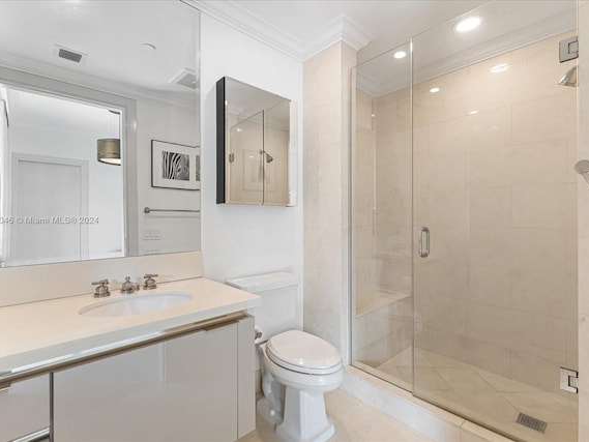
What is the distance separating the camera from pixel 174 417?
943 millimetres

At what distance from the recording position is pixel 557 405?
1.52 meters

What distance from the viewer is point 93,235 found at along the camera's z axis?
1266 mm

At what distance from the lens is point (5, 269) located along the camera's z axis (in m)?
1.08

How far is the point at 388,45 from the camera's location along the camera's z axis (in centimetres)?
208

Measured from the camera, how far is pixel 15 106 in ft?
3.61

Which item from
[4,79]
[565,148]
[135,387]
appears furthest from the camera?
[565,148]

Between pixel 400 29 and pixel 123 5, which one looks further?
pixel 400 29

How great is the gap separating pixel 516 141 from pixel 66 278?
256 centimetres

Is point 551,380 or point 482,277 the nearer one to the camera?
point 551,380

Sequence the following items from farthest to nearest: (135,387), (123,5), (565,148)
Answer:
(565,148) > (123,5) > (135,387)

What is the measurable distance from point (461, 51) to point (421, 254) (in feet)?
4.63

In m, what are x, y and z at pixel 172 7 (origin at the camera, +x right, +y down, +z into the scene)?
(-0.65, -1.13, 1.51)

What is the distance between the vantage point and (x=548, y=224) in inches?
66.2

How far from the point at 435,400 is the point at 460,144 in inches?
65.1

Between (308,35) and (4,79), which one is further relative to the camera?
(308,35)

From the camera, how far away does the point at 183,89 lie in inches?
61.2

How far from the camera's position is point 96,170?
1.28 metres

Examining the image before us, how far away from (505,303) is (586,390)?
91cm

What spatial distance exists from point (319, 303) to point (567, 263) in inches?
56.1

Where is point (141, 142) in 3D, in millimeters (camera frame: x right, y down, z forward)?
(-758, -389, 1418)

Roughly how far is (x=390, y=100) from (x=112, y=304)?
2.26m

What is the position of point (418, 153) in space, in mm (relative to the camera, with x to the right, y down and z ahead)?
(949, -513, 2167)
